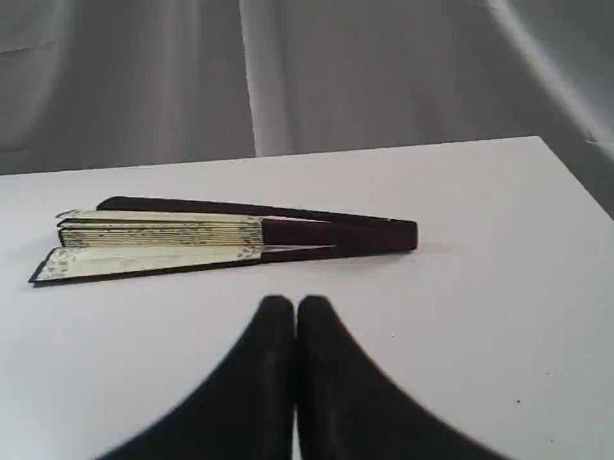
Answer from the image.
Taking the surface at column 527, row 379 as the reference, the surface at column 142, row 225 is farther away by 16.1 centimeters.
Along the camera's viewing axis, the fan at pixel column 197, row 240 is 51.8 centimeters out.
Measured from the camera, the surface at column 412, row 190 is 58.0 centimeters away.
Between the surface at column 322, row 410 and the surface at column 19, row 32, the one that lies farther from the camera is the surface at column 19, row 32.
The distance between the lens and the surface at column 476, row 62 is 133.9 centimeters.
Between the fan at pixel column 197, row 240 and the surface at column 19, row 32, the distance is 114.0 centimeters.
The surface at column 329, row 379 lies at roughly 8.3 centimeters from the camera.
